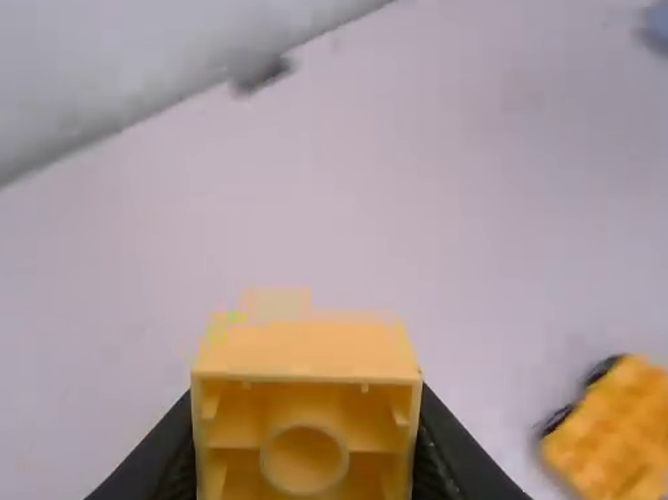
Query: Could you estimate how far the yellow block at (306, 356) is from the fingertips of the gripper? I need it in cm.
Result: 2.7 centimeters
